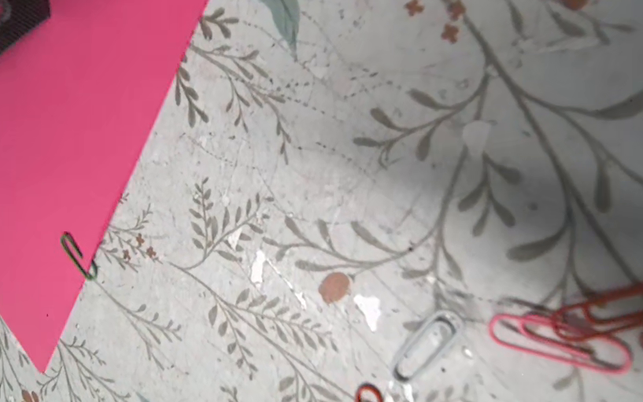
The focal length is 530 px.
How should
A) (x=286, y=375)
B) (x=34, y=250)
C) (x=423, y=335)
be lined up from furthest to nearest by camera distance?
1. (x=34, y=250)
2. (x=286, y=375)
3. (x=423, y=335)

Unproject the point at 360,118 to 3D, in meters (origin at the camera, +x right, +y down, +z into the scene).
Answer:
(0.009, -0.021, 0.143)

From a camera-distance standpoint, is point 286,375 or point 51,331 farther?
point 51,331

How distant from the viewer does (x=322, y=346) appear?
161 millimetres

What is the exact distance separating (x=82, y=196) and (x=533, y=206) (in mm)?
157

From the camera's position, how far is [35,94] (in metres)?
0.20

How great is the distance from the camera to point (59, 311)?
0.22m

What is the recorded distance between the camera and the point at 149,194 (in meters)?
0.18

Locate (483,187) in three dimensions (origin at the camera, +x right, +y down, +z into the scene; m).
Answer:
(0.037, -0.003, 0.133)

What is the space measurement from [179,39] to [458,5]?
0.282 ft

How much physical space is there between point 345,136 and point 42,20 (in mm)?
132

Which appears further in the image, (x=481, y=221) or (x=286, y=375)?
(x=286, y=375)

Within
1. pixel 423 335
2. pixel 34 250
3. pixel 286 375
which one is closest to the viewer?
pixel 423 335

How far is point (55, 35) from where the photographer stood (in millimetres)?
189

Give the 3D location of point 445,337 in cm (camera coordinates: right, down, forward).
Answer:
(3.0, 3.2, 14.4)

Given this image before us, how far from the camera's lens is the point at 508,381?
5.50 inches

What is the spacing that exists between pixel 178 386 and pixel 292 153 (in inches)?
3.77

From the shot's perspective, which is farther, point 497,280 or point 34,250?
point 34,250

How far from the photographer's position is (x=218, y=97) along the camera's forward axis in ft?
0.53

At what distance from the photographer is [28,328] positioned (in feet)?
0.75

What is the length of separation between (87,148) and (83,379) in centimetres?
9.4

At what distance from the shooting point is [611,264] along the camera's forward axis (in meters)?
0.12
